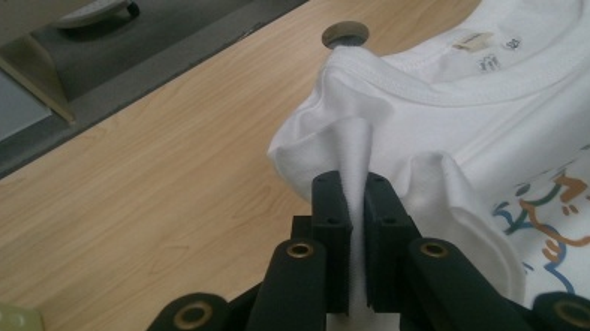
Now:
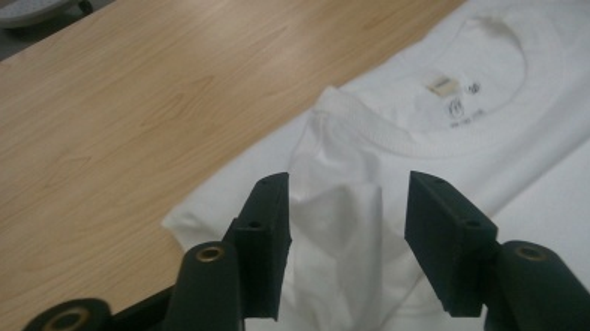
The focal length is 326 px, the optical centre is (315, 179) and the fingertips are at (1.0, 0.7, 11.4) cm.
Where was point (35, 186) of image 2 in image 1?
[140, 271]
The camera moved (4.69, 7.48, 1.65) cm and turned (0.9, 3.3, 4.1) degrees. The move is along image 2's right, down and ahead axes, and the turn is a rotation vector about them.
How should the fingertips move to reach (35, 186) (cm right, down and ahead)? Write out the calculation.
In image 1: (140, 271)
Lens distortion: small
Corrected for the turn = (140, 271) rotated by (-0.9, -3.3, -4.1) degrees = (122, 293)
Parallax in y = 293 − 186 = 107 px
Pixels from centre = 293 − 179 = 114 px
Depth = (focal length × move down − pixels from centre × move ahead) / parallax = (326 × 7.48 − 114 × 1.65) / 107 = (2438.48 − 188.1) / 107 = 2250.38 / 107 = 21.0 cm
Right of the camera ≈ -18.2 cm
Down from the camera ≈ 0.4 cm
Offset = (right, down, depth) − fingertips = (-18.2, 0.4, 21.0) − (1.0, 0.7, 11.4) = (-19.2, -0.3, 9.6) cm
Between the fingers? no
